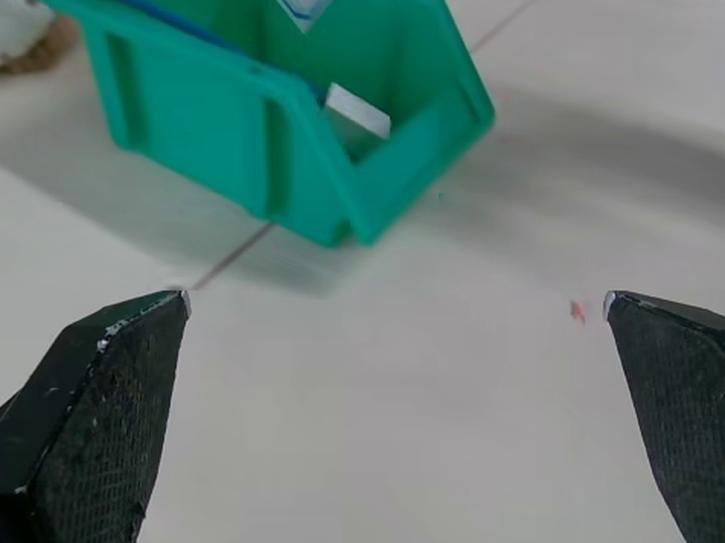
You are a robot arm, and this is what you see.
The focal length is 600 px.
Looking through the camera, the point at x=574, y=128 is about 13.6in away.
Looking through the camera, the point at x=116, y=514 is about 2.7in away.
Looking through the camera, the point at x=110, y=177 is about 11.4in away.
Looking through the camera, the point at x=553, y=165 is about 12.6in away.
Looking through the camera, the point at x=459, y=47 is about 10.9in away.
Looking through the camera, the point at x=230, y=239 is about 10.4in away.
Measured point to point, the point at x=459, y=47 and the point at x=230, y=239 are 5.4in apart.
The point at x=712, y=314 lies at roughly 3.3in from the camera.
